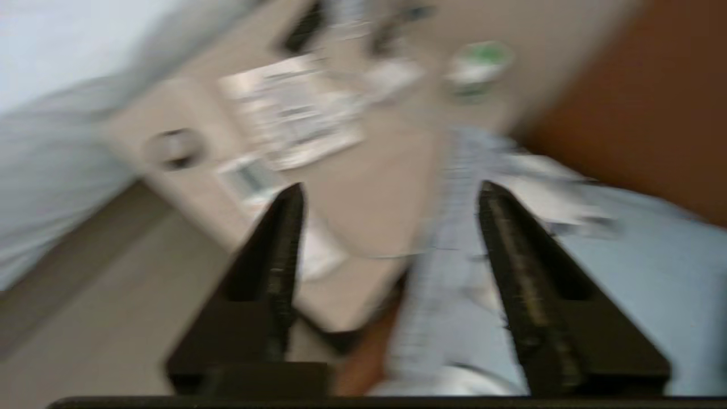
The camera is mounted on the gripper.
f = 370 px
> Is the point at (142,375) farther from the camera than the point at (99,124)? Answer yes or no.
yes
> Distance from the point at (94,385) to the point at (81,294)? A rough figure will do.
21 cm
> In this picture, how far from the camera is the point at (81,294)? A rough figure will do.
88 cm
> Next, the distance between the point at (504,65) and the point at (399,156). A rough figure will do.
22 cm
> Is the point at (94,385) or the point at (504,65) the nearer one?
the point at (504,65)
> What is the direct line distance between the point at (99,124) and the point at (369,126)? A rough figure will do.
40 cm
